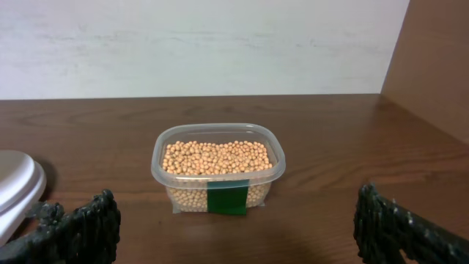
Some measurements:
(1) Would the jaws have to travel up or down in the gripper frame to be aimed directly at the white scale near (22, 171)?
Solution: down
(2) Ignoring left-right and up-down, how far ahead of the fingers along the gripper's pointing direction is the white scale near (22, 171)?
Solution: roughly 0.173 metres
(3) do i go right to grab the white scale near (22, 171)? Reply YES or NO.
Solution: NO
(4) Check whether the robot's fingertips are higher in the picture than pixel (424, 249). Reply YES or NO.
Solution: YES
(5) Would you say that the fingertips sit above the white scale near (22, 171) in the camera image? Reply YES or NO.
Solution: NO
